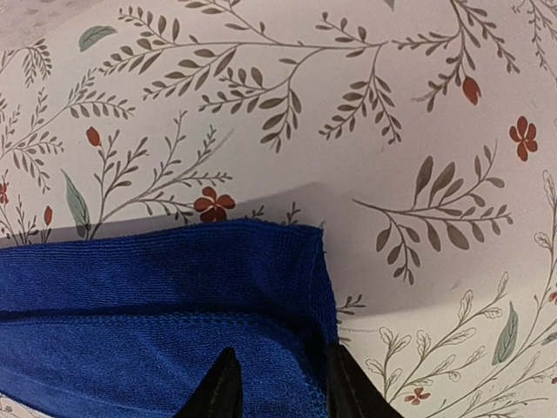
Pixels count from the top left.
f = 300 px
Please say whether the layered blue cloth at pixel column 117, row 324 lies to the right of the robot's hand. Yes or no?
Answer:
no
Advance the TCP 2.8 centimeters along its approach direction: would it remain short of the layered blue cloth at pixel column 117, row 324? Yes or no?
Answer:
no
